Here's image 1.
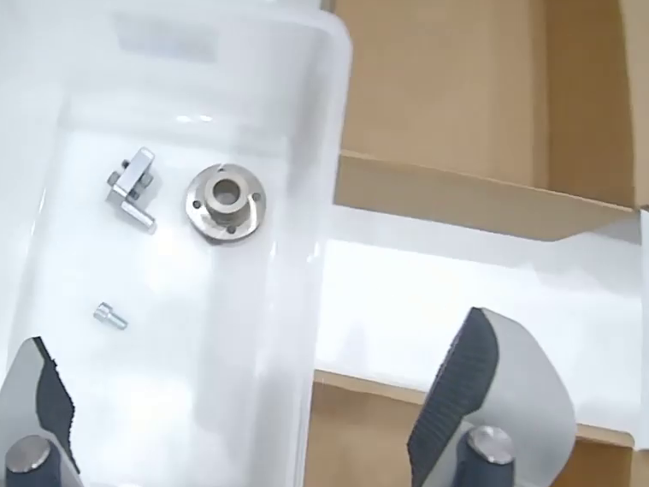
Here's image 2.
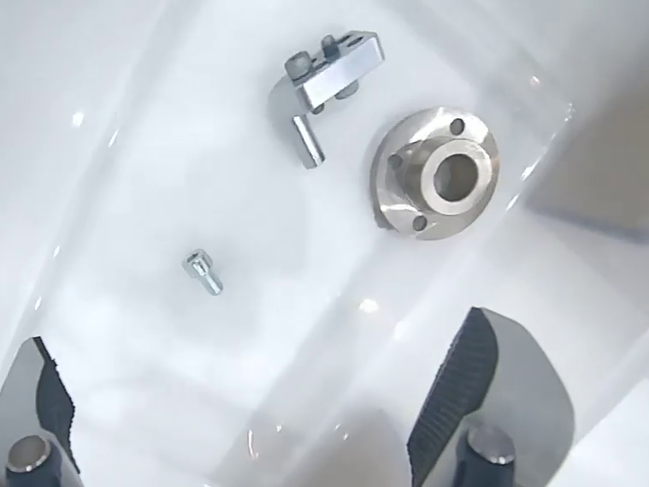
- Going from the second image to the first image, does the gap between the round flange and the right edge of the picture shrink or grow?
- Grow
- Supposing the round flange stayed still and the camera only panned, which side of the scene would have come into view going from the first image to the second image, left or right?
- Left
